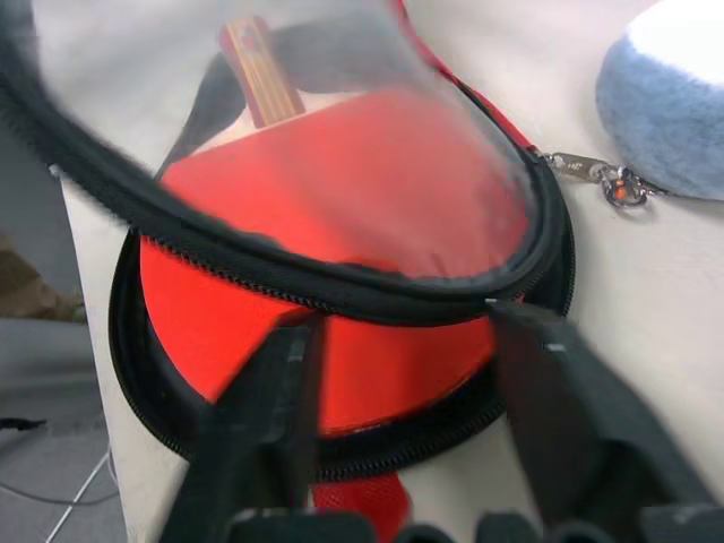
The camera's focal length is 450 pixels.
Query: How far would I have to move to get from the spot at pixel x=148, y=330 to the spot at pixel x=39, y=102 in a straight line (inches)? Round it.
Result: 3 in
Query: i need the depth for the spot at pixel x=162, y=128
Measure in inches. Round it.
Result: 9 in
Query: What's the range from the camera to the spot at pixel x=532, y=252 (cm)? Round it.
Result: 14 cm
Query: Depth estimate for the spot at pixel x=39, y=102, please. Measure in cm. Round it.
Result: 9 cm
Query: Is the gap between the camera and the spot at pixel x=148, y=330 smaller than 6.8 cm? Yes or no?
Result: No
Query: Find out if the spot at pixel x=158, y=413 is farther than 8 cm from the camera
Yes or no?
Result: Yes
